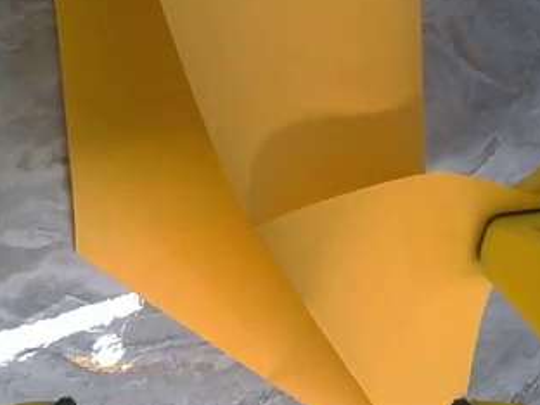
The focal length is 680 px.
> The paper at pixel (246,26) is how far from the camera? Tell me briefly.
140 millimetres.
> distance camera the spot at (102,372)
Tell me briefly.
Estimated at 136 millimetres.
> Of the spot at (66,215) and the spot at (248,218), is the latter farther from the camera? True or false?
true
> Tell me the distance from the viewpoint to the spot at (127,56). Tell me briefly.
I'd say 123 millimetres.
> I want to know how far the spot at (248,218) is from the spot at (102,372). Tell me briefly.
Estimated: 45 millimetres.
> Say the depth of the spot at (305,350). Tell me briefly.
It's roughly 174 millimetres from the lens.
